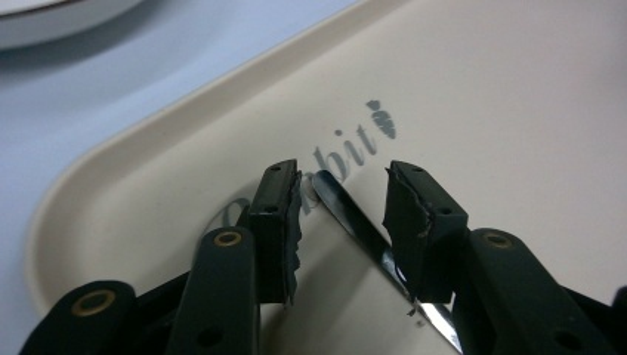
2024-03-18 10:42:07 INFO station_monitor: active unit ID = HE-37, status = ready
Estimate depth: the point at (497, 198). (in millimeters) 128 mm
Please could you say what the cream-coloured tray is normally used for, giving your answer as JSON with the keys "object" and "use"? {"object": "tray", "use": "holding or carrying items"}
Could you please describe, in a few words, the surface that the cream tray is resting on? A plain, pale blue surface
The spot at (354, 221) is how far from the camera (millimeters)? 112 mm
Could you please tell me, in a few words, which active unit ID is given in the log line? Unit ID HE-37
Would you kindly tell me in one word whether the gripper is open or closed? Open
